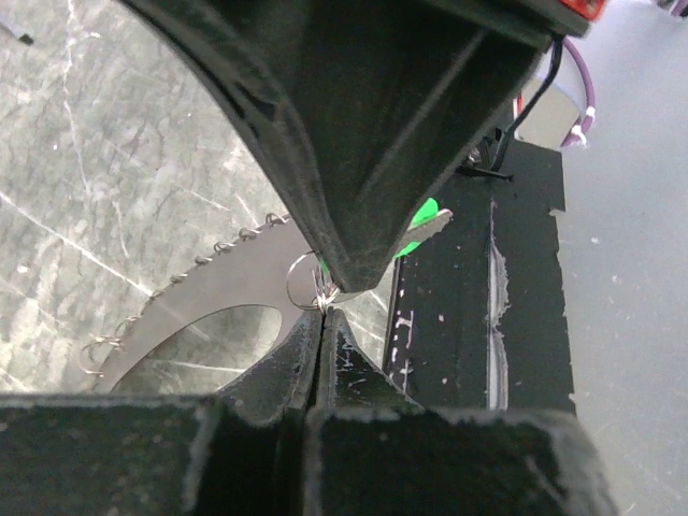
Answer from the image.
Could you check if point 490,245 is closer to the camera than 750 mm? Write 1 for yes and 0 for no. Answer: 1
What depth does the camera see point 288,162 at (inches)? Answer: 3.4 in
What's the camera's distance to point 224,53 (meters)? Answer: 0.060 m
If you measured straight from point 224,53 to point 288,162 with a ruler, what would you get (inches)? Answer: 1.1 in
